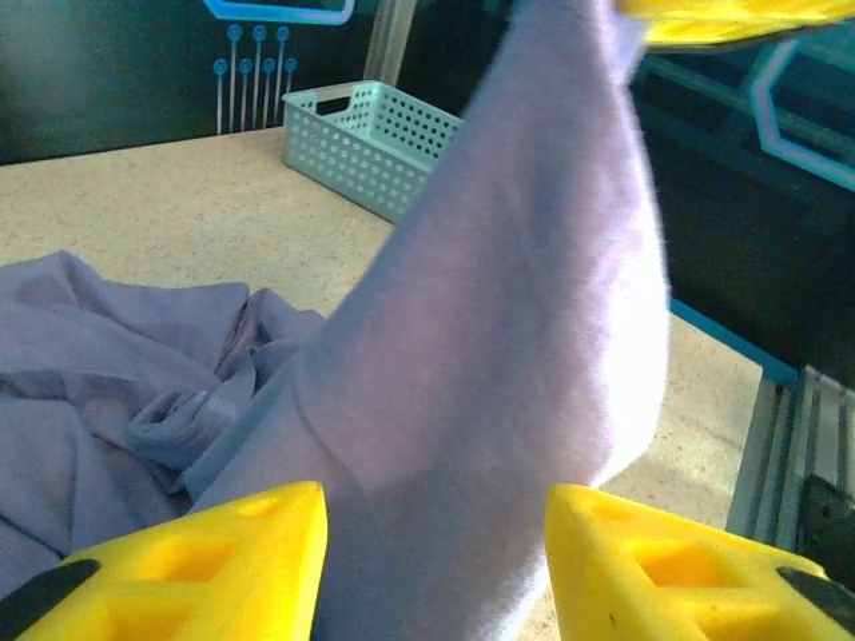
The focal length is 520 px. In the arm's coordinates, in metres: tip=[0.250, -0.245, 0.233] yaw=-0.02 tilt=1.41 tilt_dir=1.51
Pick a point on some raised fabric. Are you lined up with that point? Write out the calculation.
Raised fabric: at (508, 334)
Going straight down, the gripper lands at: (394, 589)
Gap right in the picture ≈ 0.007 m
Gap up in the picture ≈ 0.022 m
Picture right, in the arm's axes = (cos(yaw), sin(yaw)) = (cos(-0.02), sin(-0.02)) = (1.000, -0.020)
Picture up, in the arm's axes = (-sin(yaw), cos(yaw)) = (0.020, 1.000)
Move = gap right × picture right + gap up × picture up = 0.007 × (1.000, -0.020) + 0.022 × (0.020, 1.000) = (0.007, 0.022) m
New position = tip + move = (0.250, -0.245) + (0.007, 0.022) = (0.257, -0.223) m
Length of the move = √(0.007² + 0.022²) = 0.023 m
Lined up (within 0.02 m)? 0.023 ≥ 0.02, so no
